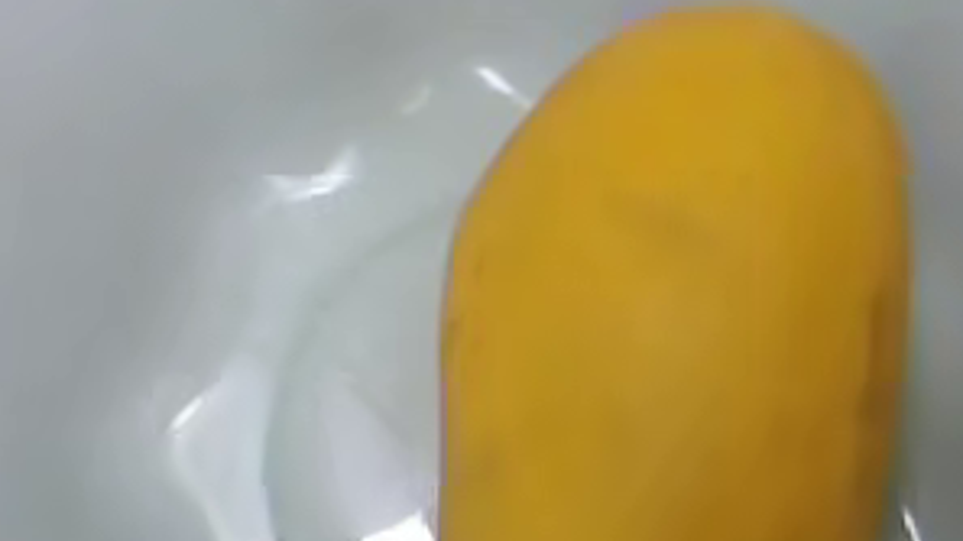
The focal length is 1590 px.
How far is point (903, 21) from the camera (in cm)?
22.8
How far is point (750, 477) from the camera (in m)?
0.196
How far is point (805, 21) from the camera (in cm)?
21.9
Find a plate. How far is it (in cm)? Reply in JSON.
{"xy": [82, 312], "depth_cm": 24.6}
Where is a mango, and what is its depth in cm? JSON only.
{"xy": [672, 322], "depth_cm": 19.8}
